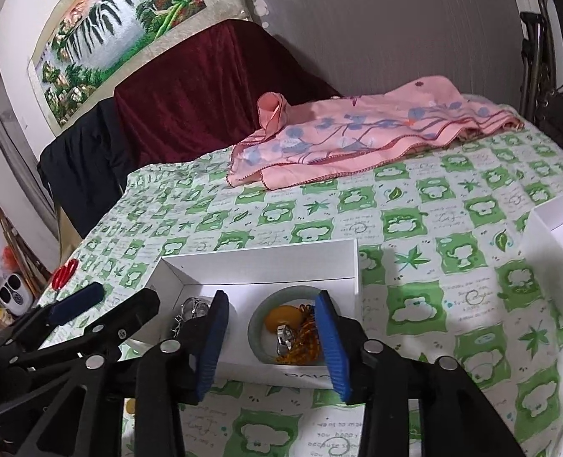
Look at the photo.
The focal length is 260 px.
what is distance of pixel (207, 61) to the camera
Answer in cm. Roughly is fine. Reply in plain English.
The z-distance from the camera to pixel (207, 61) is 44 centimetres.
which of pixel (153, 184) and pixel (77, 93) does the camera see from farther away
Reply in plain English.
In this photo, of pixel (153, 184) and pixel (77, 93), the more distant one is pixel (77, 93).
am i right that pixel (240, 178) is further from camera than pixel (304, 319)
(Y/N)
Y
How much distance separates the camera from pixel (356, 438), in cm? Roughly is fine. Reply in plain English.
The camera is separated from pixel (356, 438) by 11 centimetres.
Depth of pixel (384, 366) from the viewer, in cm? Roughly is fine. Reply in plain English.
Pixel (384, 366) lies at roughly 7 centimetres from the camera.
